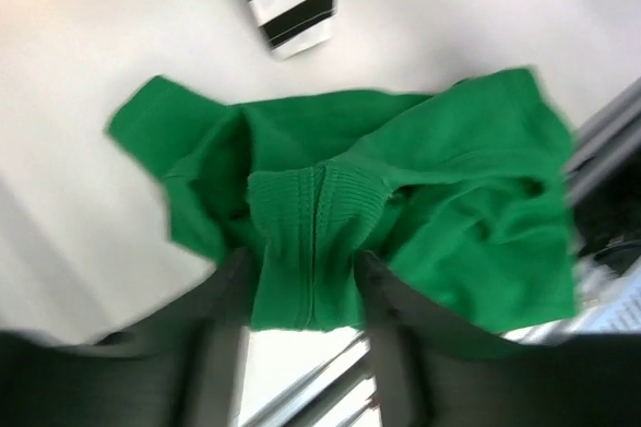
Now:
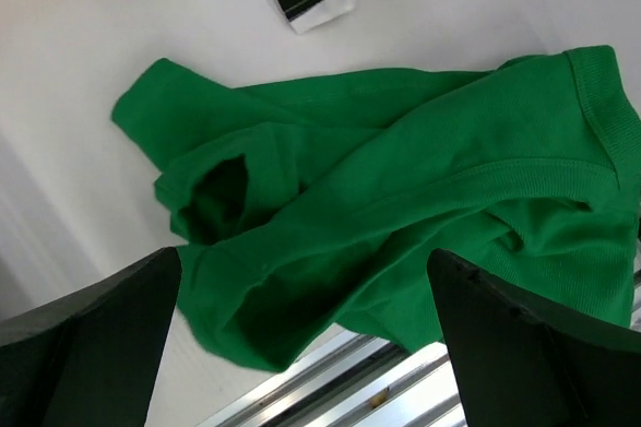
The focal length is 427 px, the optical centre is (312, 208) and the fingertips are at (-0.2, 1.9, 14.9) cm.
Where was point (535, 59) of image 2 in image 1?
[478, 78]
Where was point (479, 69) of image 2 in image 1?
[431, 91]
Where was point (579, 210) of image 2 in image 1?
[529, 197]
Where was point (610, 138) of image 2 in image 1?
[545, 134]
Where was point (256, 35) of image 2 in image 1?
[242, 60]
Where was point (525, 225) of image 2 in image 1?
[490, 214]
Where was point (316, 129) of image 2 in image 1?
[307, 139]
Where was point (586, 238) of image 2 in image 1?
[533, 225]
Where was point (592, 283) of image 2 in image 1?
[543, 264]
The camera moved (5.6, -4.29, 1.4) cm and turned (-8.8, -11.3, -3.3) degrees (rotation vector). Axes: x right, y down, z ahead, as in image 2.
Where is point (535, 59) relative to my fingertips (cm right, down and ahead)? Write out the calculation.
In image 1: (478, 78)
Lens distortion: small
With the camera's turn undone = (478, 78) rotated by (8.8, 11.3, 3.3) degrees = (611, -3)
Disparity in x = 611 - 535 = 76 px
Pixels from centre = 611 - 312 = 299 px
Depth = (focal length * move right - pixels from centre * move ahead) / disparity = (427 * 5.6 - 299 * 1.4) / 76 = (2391.2 - 418.6) / 76 = 1972.6 / 76 = 26.0 cm
Right of the camera ~ 13.8 cm
Down from the camera ~ -9.1 cm
From the fingertips = (right, down, depth) - fingertips = (13.8, -9.1, 26.0) - (-0.2, 1.9, 14.9) = (14.0, -11.0, 11.1) cm
Would closing now pinch that exact spot? no
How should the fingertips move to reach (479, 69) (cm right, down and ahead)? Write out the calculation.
In image 1: (431, 91)
Lens distortion: small
With the camera's turn undone = (431, 91) rotated by (8.8, 11.3, 3.3) degrees = (549, 14)
Disparity in x = 549 - 479 = 70 px
Pixels from centre = 549 - 312 = 237 px
Depth = (focal length * move right - pixels from centre * move ahead) / disparity = (427 * 5.6 - 237 * 1.4) / 70 = (2391.2 - 331.8) / 70 = 2059.4 / 70 = 29.4 cm
Right of the camera = (x - centre x) * depth / focal length = (479 - 312) * 29.4 / 427 = 11.5 cm
Down from the camera = (y - centre y) * depth / focal length = (69 - 208) * 29.4 / 427 = -9.6 cm
From the fingertips = (right, down, depth) - fingertips = (11.5, -9.6, 29.4) - (-0.2, 1.9, 14.9) = (11.7, -11.5, 14.5) cm
Would closing now pinch that exact spot? no
